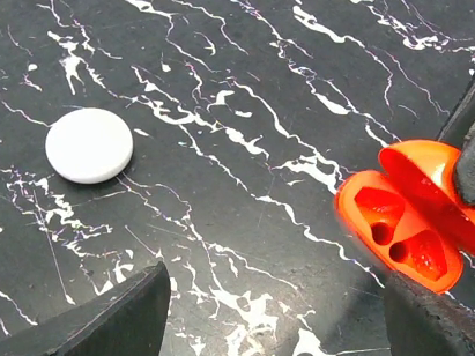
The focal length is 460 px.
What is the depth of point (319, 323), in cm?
25.0
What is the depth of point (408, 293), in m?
0.123
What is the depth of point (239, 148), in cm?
29.7
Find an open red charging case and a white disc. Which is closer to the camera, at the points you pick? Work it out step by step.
Open red charging case: at (416, 216), depth ≈ 14.7 cm
White disc: at (89, 145), depth ≈ 26.9 cm
Compare the depths: 14.7 < 26.9
Closer to the camera: open red charging case
